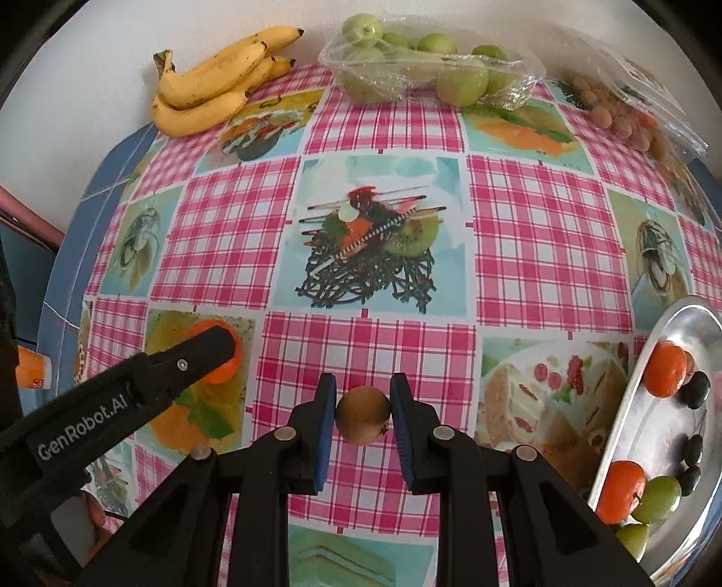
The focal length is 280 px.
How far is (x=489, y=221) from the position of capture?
0.502ft

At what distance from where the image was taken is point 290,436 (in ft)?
0.250

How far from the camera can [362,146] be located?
0.183 metres

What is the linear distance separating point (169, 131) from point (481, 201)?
0.365 meters

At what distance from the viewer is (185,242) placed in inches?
7.71

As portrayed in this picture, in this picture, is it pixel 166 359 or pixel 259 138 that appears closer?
pixel 166 359

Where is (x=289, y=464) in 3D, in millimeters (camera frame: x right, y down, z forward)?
(-21, 45, 70)

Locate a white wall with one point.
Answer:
(113, 67)

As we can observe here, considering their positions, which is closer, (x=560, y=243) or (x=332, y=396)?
(x=332, y=396)

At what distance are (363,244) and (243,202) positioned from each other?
0.107 meters

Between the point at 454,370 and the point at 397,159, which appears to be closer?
the point at 454,370

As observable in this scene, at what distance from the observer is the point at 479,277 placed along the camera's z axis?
147 millimetres

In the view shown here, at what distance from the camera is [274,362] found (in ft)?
0.511

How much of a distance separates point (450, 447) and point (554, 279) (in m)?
0.128

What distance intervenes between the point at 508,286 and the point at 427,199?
0.244ft

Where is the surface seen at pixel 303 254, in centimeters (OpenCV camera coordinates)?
(-3.5, -3.5, 17.0)

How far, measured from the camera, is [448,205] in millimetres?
161

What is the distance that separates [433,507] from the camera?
4.71 inches
